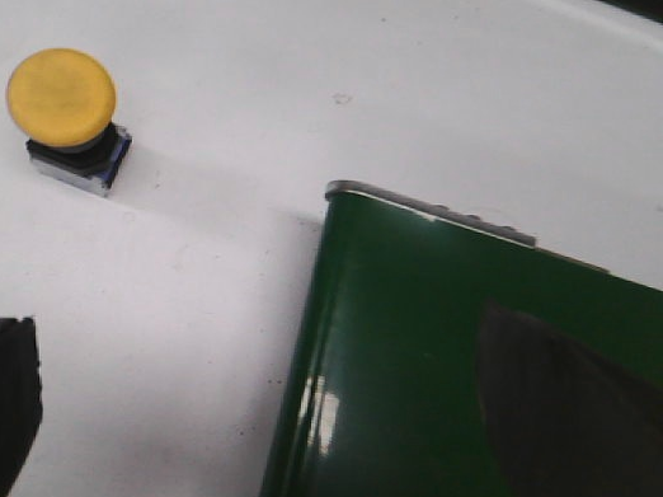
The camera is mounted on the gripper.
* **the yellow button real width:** 3.8 cm
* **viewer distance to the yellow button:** 22.6 cm
